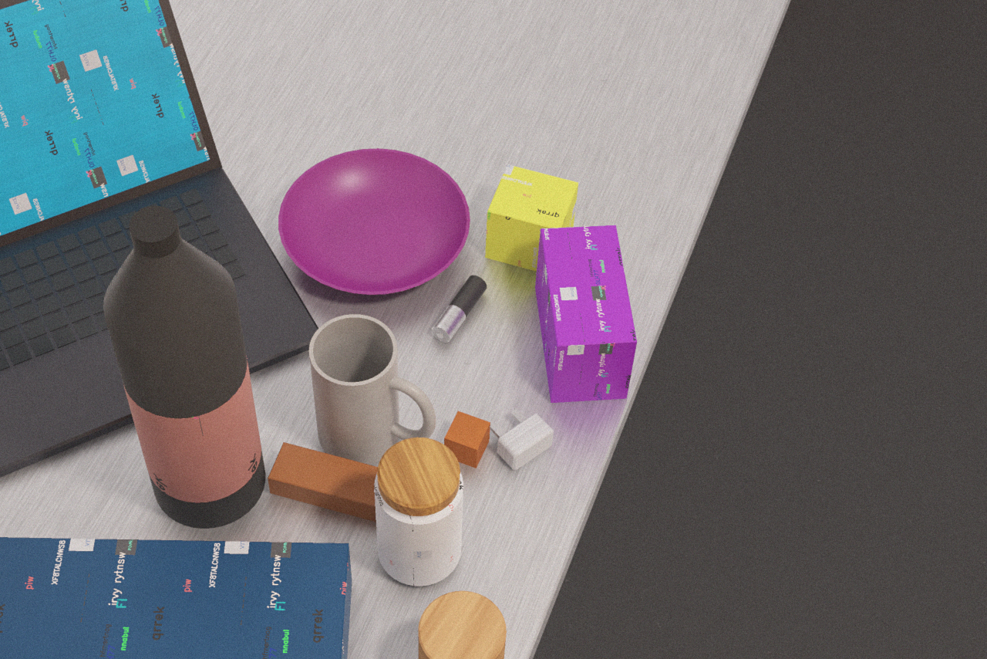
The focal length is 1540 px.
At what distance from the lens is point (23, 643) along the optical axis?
3.504 ft

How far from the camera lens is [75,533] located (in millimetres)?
1189

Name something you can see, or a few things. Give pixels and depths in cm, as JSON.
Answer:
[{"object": "block", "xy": [468, 438], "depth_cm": 121.9}, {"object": "bowl", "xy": [374, 221], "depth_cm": 138.1}]

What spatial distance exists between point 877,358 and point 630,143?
35.36 inches

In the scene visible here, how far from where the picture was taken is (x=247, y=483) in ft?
3.863

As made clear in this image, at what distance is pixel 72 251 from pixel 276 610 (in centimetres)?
42.0

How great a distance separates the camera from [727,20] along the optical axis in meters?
1.560

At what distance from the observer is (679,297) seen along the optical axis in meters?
2.270

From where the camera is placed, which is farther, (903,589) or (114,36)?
(903,589)

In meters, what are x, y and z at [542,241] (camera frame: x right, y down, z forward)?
(0.040, -0.073, 1.274)

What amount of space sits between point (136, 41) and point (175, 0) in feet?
0.755

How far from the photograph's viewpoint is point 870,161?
96.29 inches

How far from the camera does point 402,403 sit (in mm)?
1270

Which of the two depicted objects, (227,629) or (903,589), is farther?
(903,589)

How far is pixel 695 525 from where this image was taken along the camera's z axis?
204.3cm

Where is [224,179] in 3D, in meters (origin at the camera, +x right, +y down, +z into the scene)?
(-0.243, -0.135, 1.394)

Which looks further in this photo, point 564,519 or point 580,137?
point 580,137

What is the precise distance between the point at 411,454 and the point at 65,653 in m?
0.275
